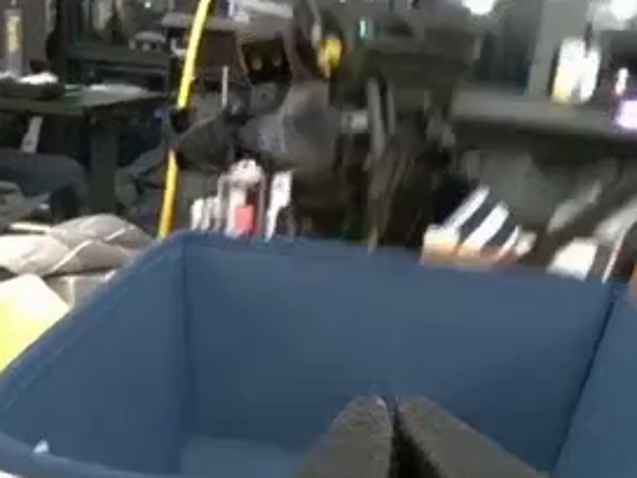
* **true distance the surface at (577, 287) to the surface at (26, 404):** 0.358 meters
* **distance the surface at (270, 291) to the surface at (92, 474):** 0.286 meters
* **d(the surface at (446, 326), the surface at (303, 352)):** 0.093 meters
* **camera range to the surface at (92, 474):** 0.198 meters
